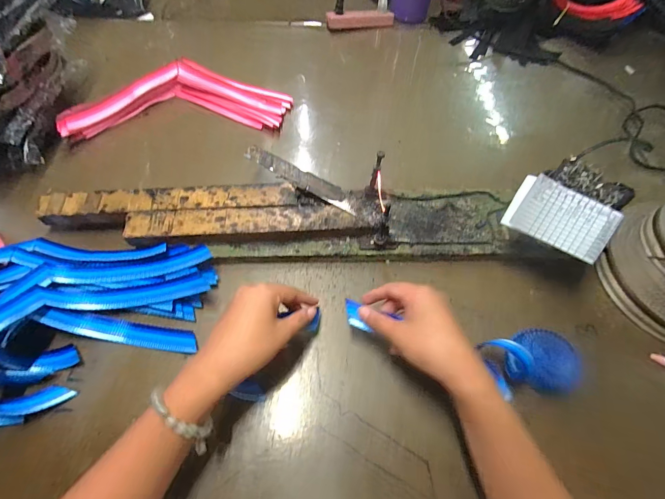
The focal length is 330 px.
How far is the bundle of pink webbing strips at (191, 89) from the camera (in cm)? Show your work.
Edge pixels: (55, 117), (292, 105)
True span ≈ 39.8 cm
Span in the image = √((292 - 55)² + (117 - 105)²) = 237 px
Distance = focal length · true span / span in the image = 330 · 39.8 / 237 = 55.4 cm
